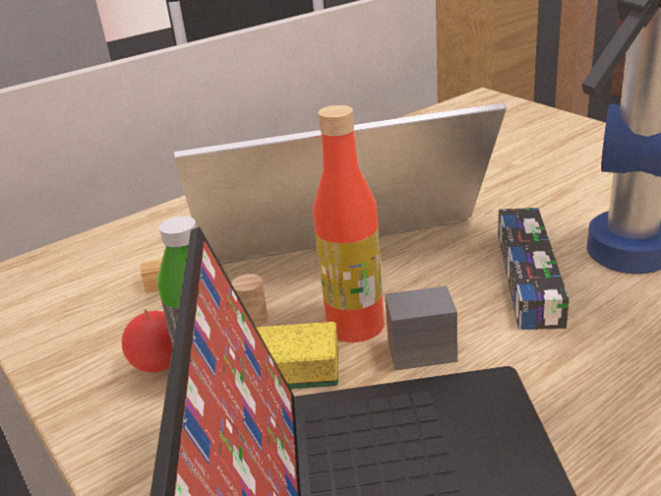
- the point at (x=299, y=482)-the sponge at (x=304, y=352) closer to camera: The point at (x=299, y=482)
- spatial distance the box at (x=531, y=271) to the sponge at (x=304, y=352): 25.2 centimeters
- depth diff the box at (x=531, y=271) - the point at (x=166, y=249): 11.5 centimeters
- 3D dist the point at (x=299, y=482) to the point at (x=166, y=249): 22.2 centimeters
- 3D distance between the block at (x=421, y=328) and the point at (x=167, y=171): 64.9 centimeters
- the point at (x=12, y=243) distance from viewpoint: 107.5 centimeters
